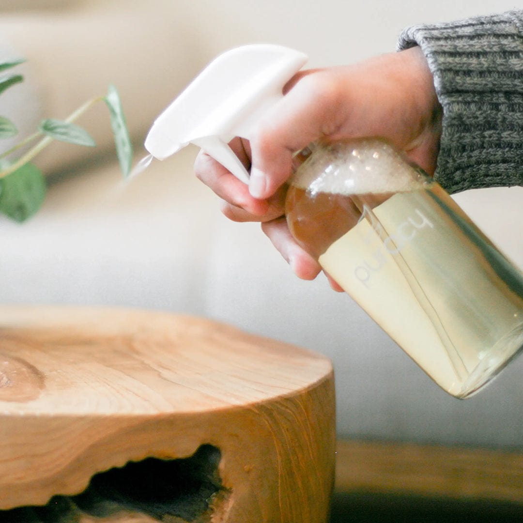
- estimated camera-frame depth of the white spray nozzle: 48 cm
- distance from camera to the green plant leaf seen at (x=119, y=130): 65 cm
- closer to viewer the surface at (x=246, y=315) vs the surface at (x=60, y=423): the surface at (x=60, y=423)
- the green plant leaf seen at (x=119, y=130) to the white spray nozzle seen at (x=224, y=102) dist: 18 cm
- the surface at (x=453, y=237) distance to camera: 49 cm
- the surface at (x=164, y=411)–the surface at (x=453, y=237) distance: 16 cm
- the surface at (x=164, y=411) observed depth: 47 cm
